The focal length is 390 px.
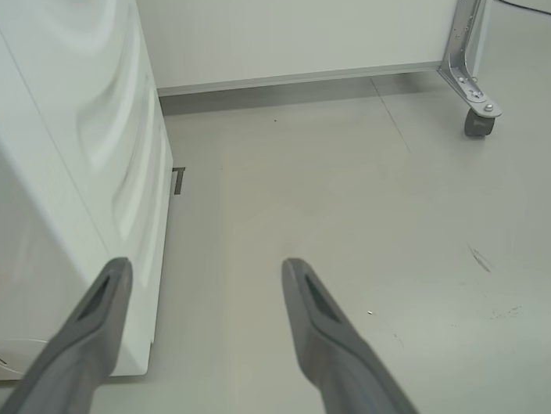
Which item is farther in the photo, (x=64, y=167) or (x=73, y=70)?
(x=73, y=70)

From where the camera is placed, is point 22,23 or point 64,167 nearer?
point 22,23

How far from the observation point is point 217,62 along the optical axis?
2.741 feet

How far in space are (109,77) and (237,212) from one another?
1.102 ft

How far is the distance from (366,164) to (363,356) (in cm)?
73.2

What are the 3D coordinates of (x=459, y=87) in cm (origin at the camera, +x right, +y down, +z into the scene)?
(34.4, -22.9, 87.2)

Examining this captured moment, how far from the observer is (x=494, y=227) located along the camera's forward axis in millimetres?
675

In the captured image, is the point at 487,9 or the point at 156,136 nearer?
the point at 156,136

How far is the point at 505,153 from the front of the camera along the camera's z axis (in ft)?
2.67

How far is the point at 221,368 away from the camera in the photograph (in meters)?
0.47

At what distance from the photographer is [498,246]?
646mm

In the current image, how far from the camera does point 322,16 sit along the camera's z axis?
2.672ft

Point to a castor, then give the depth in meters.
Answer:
(479, 125), 0.821 meters

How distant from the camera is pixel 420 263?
61.9 centimetres

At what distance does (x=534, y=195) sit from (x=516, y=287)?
0.21m

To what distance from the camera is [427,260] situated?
0.62 m

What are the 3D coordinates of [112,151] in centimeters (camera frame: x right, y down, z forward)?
(-17.3, -6.2, 39.1)

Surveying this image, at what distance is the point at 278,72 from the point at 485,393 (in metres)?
0.68
